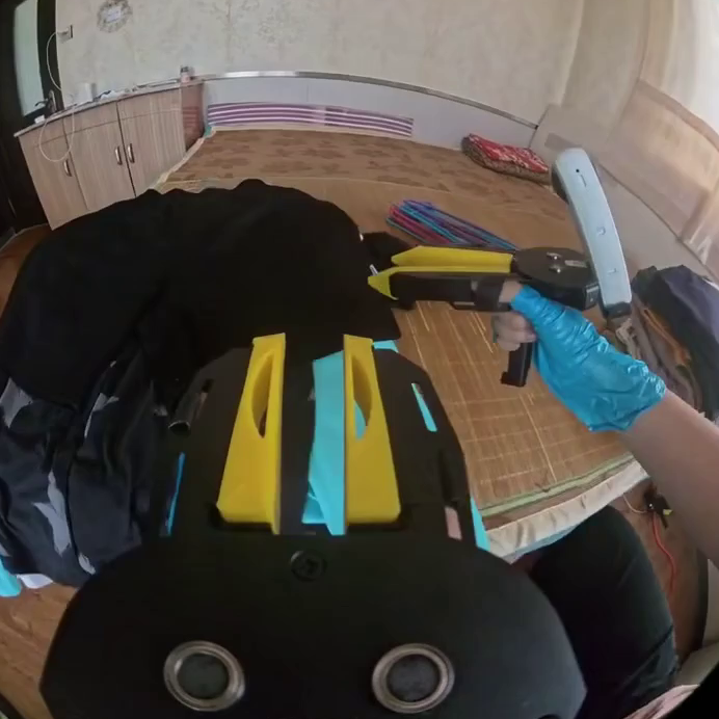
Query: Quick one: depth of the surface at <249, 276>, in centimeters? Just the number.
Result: 43.0
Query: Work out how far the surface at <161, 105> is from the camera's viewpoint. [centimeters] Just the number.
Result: 104.3
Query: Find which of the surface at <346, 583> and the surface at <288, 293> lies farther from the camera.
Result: surface at <288, 293>
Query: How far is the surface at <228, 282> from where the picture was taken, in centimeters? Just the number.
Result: 42.1
